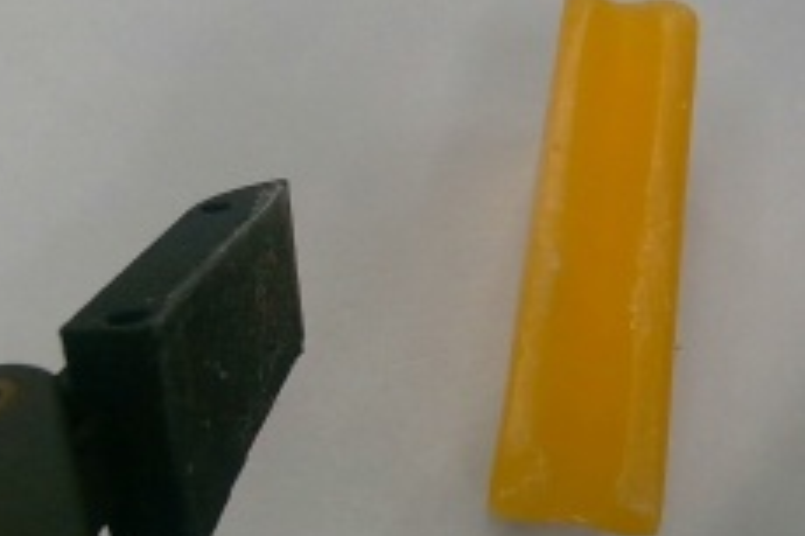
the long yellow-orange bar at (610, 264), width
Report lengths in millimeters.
29

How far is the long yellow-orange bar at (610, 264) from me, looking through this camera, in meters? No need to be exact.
0.14

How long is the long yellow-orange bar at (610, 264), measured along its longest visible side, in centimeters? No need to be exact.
11

